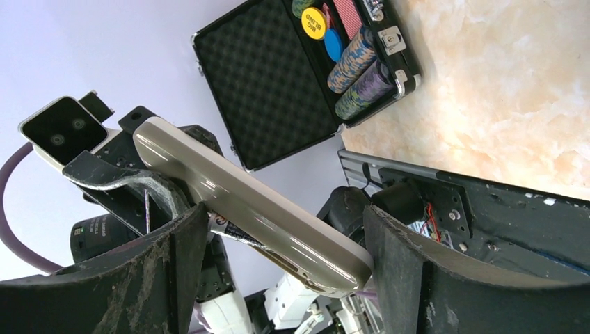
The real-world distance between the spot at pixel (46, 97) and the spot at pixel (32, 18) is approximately 0.147m.
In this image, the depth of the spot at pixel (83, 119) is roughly 0.231m.
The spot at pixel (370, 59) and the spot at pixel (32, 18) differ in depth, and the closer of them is the spot at pixel (370, 59).
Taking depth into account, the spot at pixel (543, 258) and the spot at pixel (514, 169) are 0.087m apart.
